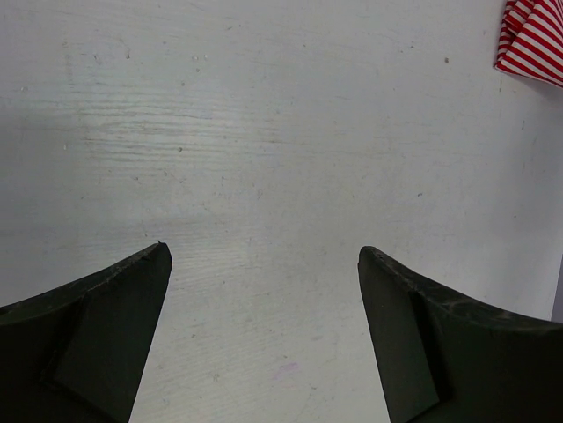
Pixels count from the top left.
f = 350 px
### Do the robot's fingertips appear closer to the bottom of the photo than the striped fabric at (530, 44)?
yes

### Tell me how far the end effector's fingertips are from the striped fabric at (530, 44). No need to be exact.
44 cm

